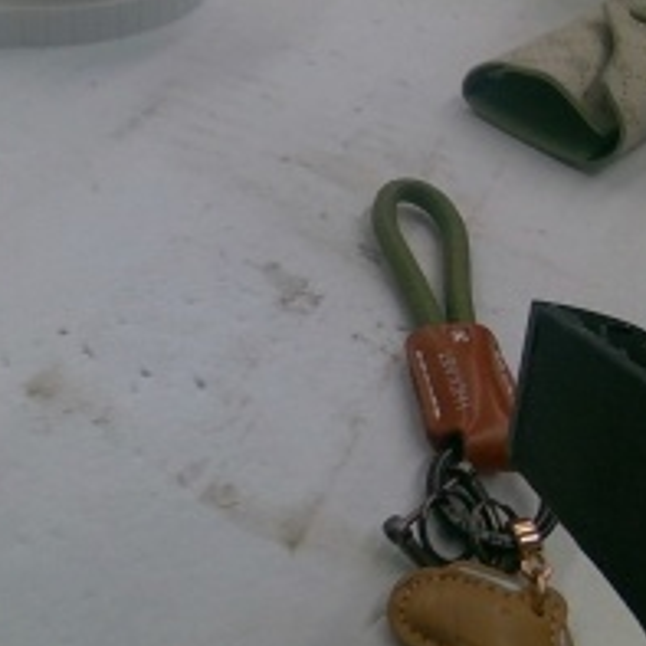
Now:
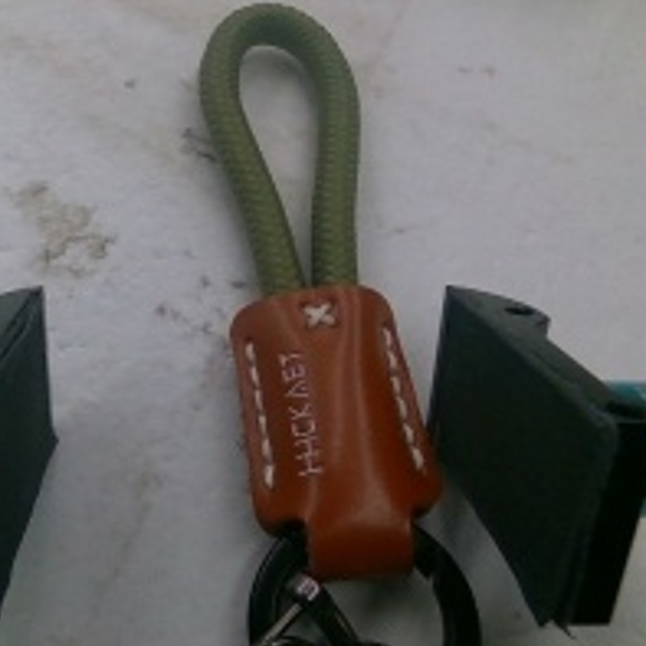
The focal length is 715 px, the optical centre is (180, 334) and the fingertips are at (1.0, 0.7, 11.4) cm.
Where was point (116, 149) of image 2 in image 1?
[318, 249]
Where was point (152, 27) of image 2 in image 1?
[333, 186]
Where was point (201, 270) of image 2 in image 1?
[377, 318]
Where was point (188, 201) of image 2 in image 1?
[365, 282]
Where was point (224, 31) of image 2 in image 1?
[386, 190]
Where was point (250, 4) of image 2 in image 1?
[398, 178]
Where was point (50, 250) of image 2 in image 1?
[285, 298]
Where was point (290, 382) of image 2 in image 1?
[446, 366]
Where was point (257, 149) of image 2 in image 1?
[410, 255]
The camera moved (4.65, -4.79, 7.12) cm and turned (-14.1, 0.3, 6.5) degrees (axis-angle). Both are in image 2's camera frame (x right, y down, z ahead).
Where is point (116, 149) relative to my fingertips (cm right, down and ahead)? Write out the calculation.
Match in image 1: (318, 249)
Lens distortion: small
Without the rotation = (318, 249) rotated by (14.1, -0.3, -6.5) degrees = (301, 45)
Shift in x = 301 - 116 = 185 px
Pixels from centre = 301 - 180 = 121 px
Depth = (focal length * move right - pixels from centre * move ahead) / shift = (715 * 4.65 - 121 * 7.12) / 185 = (3324.75 - 861.52) / 185 = 2463.23 / 185 = 13.3 cm
Right of the camera = (x - centre x) * depth / focal length = (116 - 180) * 13.3 / 715 = -1.2 cm
Down from the camera = (y - centre y) * depth / focal length = (149 - 334) * 13.3 / 715 = -3.4 cm
Offset = (right, down, depth) - fingertips = (-1.2, -3.4, 13.3) - (1.0, 0.7, 11.4) = (-2.2, -4.1, 1.9) cm
Between the fingers? no
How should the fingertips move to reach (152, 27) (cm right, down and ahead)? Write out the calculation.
Match in image 1: (333, 186)
Lens distortion: small
Without the rotation = (333, 186) rotated by (14.1, -0.3, -6.5) degrees = (313, -29)
Shift in x = 313 - 152 = 161 px
Pixels from centre = 313 - 180 = 133 px
Depth = (focal length * move right - pixels from centre * move ahead) / shift = (715 * 4.65 - 133 * 7.12) / 161 = (3324.75 - 946.96) / 161 = 2377.79 / 161 = 14.8 cm
Right of the camera = (x - centre x) * depth / focal length = (152 - 180) * 14.8 / 715 = -0.6 cm
Down from the camera = (y - centre y) * depth / focal length = (27 - 334) * 14.8 / 715 = -6.4 cm
Offset = (right, down, depth) - fingertips = (-0.6, -6.4, 14.8) - (1.0, 0.7, 11.4) = (-1.6, -7.1, 3.4) cm
Between the fingers? no
